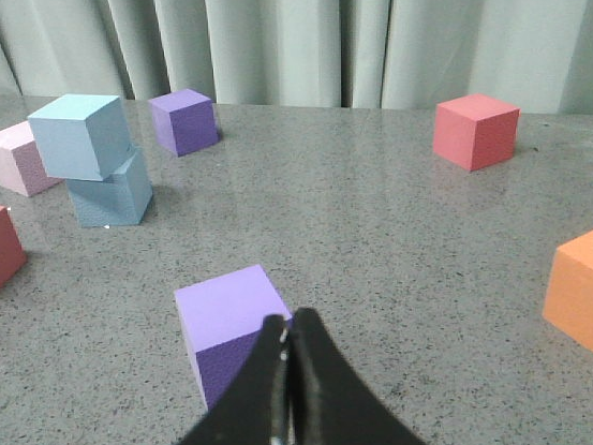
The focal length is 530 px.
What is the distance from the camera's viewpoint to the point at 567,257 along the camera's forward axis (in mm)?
355

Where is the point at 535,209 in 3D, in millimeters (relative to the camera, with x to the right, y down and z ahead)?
(229, -13, 514)

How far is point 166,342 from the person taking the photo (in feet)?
1.29

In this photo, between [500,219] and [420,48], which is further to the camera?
[420,48]

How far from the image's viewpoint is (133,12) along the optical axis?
787 mm

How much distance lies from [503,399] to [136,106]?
0.68m

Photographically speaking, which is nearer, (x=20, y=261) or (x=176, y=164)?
(x=20, y=261)

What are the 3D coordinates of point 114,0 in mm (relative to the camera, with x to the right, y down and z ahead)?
(-267, -325, 766)

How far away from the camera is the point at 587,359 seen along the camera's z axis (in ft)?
1.18

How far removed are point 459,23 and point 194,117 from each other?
37.0cm

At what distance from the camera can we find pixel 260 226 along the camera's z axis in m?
0.52

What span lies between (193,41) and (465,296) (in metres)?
0.59

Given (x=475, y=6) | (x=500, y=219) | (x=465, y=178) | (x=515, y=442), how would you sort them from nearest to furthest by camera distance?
1. (x=515, y=442)
2. (x=500, y=219)
3. (x=465, y=178)
4. (x=475, y=6)

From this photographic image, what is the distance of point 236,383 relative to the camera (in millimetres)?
84

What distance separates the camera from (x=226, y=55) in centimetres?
77.2

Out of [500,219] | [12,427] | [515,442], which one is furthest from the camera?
[500,219]

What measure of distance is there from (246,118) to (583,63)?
442 millimetres

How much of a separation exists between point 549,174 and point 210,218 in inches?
14.14

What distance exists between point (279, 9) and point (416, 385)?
1.860ft

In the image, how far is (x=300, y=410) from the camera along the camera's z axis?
9.2cm

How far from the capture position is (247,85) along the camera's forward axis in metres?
0.81

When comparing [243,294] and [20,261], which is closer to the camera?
[243,294]

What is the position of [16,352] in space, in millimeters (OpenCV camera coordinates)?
(-207, 96, 393)
